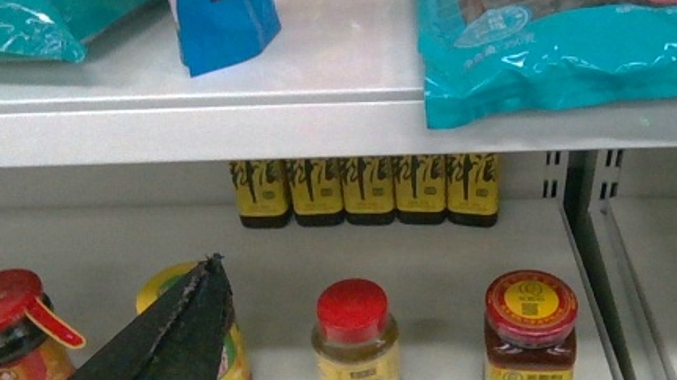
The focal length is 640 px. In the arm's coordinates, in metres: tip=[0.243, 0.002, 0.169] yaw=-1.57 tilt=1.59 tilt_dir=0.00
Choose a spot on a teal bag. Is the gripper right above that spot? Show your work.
Teal bag: pixel (600, 19)
Going straight down, the gripper lands: below the image
Offset right in the image ≈ 0.081 m
Offset up in the image ≈ 0.230 m
Image right, in the arm's axes = (cos(yaw), sin(yaw)) = (cos(-1.57), sin(-1.57)) = (0.001, -1.000)
Image up, in the arm's axes = (-sin(yaw), cos(yaw)) = (1.000, 0.001)
Move = offset right × image right + offset up × image up = 0.081 × (0.001, -1.000) + 0.230 × (1.000, 0.001) = (0.230, -0.081) m
New position = tip + move = (0.243, 0.002) + (0.230, -0.081) = (0.473, -0.079) m
Length of the move = √(0.230² + (-0.081)²) = 0.244 m
Lined up (within 0.02 m)? 0.244 ≥ 0.02, so no
